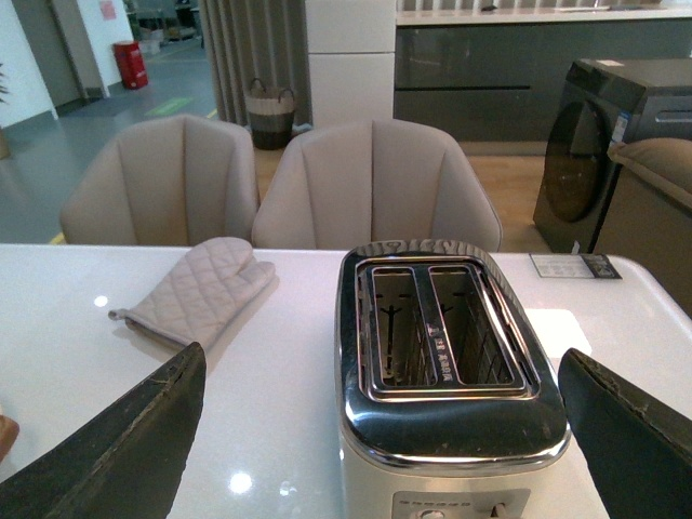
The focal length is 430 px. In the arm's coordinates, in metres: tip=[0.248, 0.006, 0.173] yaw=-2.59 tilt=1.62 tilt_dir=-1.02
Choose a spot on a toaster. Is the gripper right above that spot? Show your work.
Toaster: pixel (455, 429)
Spot straight below the gripper: below the picture
Gap right in the picture ≈ 0.054 m
Gap up in the picture ≈ 0.107 m
Picture right, in the arm's axes = (cos(yaw), sin(yaw)) = (cos(-2.59), sin(-2.59)) = (-0.852, -0.524)
Picture up, in the arm's axes = (-sin(yaw), cos(yaw)) = (0.524, -0.852)
Move = gap right × picture right + gap up × picture up = 0.054 × (-0.852, -0.524) + 0.107 × (0.524, -0.852) = (0.010, -0.119) m
New position = tip + move = (0.248, 0.006) + (0.010, -0.119) = (0.258, -0.113) m
Distance to move = √(0.010² + (-0.119)²) = 0.119 m
Lined up (within 0.02 m)? 0.119 ≥ 0.02, so no
